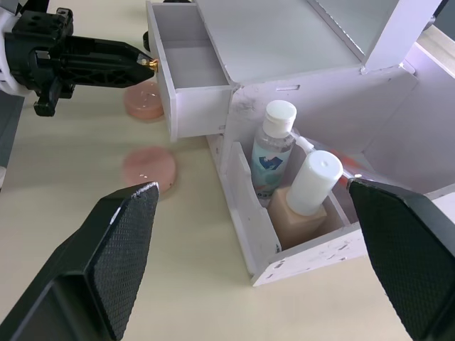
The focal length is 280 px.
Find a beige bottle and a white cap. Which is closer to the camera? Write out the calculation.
Beige bottle: at (297, 213), depth ≈ 19.9 cm
White cap: at (321, 170), depth ≈ 17.2 cm
Depths: 17.2 < 19.9
Closer: white cap
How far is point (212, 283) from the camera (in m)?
0.233
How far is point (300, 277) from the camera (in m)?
0.249
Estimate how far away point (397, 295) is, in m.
0.074
